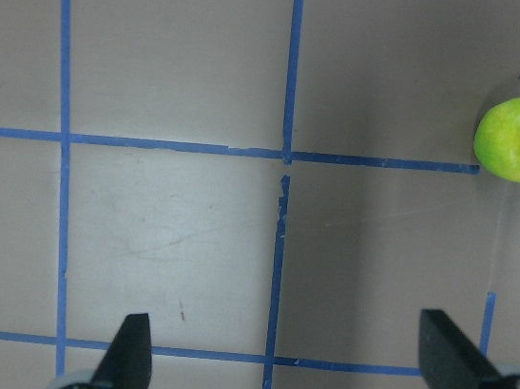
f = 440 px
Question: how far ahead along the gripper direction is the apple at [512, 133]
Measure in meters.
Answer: That'd be 0.260 meters.

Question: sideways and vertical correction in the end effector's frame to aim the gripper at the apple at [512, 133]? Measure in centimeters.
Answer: The gripper should go 23.3 centimeters to the right and 5.7 centimeters up.

